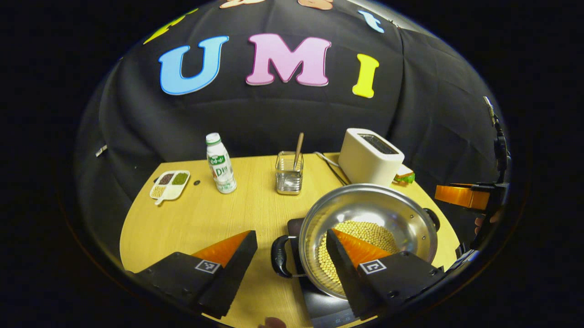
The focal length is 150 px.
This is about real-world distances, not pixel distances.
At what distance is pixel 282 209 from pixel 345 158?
29.3 cm

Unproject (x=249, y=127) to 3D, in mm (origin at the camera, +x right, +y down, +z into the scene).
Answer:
(-182, -191, 593)

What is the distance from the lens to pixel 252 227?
0.32 m

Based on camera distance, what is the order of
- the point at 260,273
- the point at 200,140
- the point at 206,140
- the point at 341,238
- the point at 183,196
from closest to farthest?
the point at 341,238
the point at 260,273
the point at 206,140
the point at 183,196
the point at 200,140

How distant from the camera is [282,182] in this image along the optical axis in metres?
0.41

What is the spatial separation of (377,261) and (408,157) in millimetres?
926

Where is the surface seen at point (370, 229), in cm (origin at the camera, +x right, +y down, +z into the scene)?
(16.6, 15.1, 24.7)

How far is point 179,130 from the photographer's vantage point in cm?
49.3

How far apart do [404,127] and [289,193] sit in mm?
779

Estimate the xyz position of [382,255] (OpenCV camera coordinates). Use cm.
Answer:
(6.8, 7.5, 7.3)

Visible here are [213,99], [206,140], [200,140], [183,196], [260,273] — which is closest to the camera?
[260,273]

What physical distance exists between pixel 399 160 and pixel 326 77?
1.557 feet

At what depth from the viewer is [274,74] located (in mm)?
472

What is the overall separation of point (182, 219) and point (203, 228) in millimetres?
84

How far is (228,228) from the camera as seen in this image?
0.31 m

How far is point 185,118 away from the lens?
478 mm

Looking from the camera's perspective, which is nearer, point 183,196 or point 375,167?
point 375,167

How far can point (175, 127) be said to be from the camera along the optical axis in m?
0.48

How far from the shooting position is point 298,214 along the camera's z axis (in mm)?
360

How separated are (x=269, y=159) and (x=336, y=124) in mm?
368

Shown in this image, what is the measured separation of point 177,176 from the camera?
1.409 ft

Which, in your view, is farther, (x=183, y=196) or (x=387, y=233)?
(x=183, y=196)

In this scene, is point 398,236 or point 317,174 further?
point 317,174
